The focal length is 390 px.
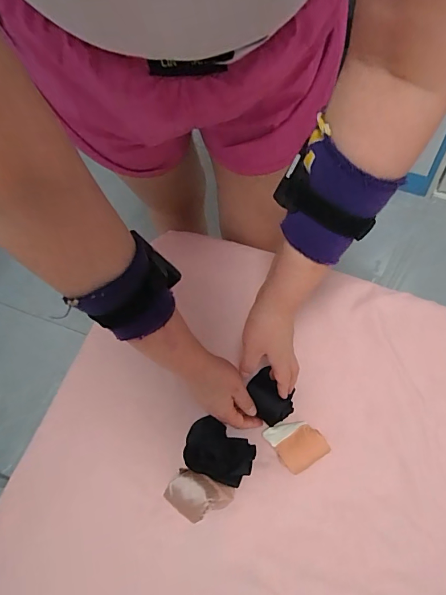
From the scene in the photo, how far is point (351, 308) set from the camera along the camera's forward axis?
1.965ft

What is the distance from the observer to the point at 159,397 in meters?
0.588

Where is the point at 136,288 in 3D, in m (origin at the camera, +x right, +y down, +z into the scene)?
(-0.075, -0.003, 0.377)

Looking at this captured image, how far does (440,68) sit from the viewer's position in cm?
26.4

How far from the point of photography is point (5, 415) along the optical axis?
1207mm

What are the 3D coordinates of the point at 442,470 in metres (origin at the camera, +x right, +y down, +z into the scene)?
(0.305, 0.242, 0.471)

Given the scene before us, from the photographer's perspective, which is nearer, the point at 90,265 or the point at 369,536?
the point at 90,265

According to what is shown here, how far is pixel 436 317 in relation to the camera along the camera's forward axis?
584mm

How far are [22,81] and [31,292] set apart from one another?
46.91 inches

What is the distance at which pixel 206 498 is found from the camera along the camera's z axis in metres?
0.461

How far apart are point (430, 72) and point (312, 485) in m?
0.460

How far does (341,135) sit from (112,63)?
0.256 metres

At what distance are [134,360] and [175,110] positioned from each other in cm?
34.3

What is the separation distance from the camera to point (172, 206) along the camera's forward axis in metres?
0.809

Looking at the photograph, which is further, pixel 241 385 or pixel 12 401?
pixel 12 401

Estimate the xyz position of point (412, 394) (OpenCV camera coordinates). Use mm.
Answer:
(282, 145, 528)

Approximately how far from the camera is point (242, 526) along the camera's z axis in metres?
0.476

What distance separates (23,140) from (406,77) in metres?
0.260

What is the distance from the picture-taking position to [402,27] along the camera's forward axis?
0.259 metres

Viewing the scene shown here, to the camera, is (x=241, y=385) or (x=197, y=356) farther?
(x=241, y=385)

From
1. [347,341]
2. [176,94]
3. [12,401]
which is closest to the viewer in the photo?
[176,94]

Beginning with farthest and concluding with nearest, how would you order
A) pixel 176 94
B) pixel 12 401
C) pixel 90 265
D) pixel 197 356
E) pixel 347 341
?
1. pixel 12 401
2. pixel 347 341
3. pixel 176 94
4. pixel 197 356
5. pixel 90 265

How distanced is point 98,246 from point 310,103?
364 millimetres
